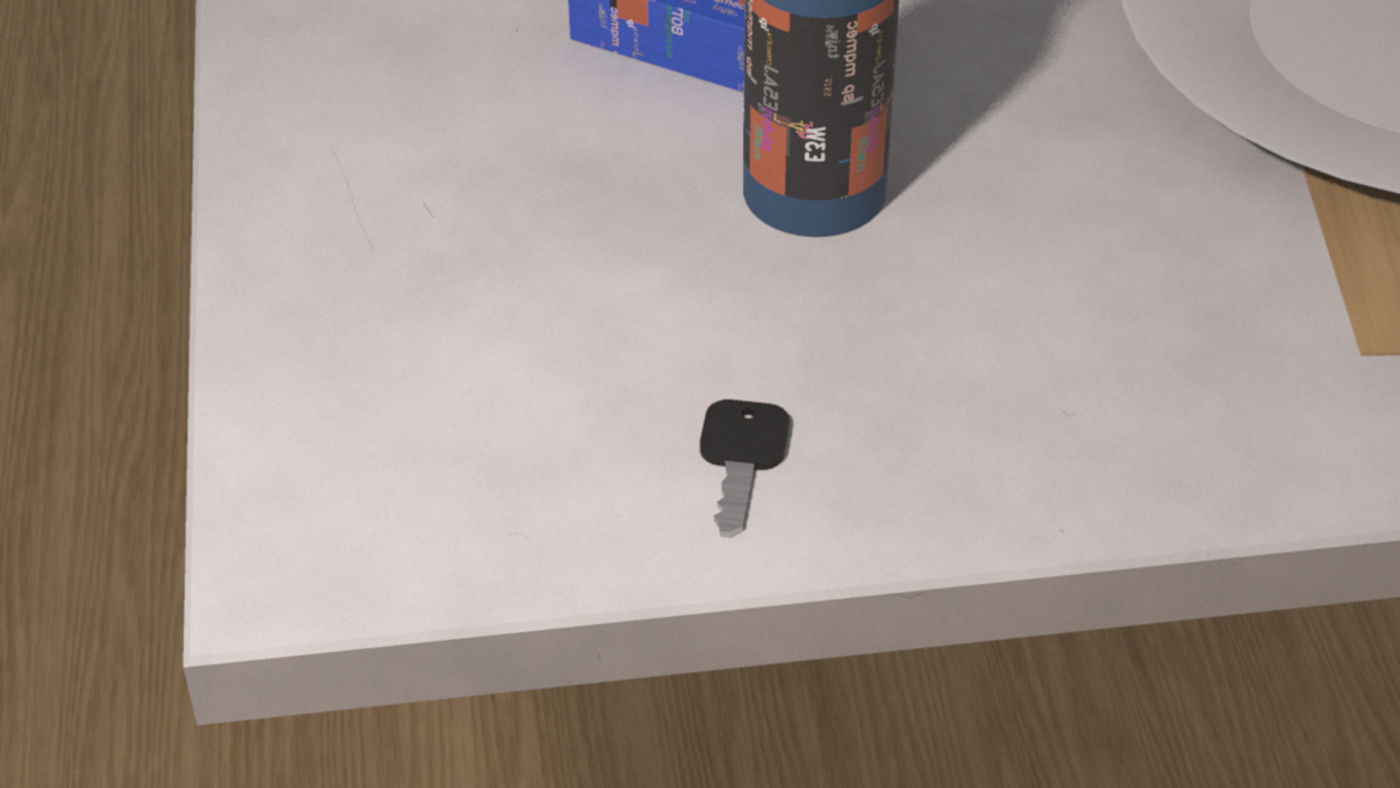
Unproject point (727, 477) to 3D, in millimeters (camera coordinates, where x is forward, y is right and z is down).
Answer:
(692, 8, 23)

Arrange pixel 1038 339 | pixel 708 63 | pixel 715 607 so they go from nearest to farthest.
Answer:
pixel 715 607
pixel 1038 339
pixel 708 63

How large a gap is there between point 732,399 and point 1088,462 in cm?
10.3

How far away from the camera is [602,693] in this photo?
1708mm

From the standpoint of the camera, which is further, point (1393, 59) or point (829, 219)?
point (1393, 59)

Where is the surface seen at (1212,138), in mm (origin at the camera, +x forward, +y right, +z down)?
(803, 167, -83)

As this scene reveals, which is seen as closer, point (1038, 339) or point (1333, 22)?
point (1038, 339)

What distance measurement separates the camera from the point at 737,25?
803 millimetres

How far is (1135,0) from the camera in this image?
829mm

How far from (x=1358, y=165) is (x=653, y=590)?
0.271 metres

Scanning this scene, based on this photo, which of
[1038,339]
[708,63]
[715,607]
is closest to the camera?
[715,607]

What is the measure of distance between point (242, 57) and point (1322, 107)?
14.17 inches

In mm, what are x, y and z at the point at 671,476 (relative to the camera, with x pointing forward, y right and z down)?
(696, -8, 23)

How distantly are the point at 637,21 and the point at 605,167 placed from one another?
2.33 inches

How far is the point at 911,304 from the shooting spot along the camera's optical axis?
0.746 meters

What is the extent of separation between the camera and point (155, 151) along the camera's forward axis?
2.134 m

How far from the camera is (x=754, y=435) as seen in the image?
70.3cm

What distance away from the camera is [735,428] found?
0.705 m

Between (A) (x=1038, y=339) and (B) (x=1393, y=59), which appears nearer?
(A) (x=1038, y=339)

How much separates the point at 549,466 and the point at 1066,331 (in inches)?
6.38

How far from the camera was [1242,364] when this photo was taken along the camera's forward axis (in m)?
0.727

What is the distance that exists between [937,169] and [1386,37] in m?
0.168

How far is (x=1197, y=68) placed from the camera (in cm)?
80.5
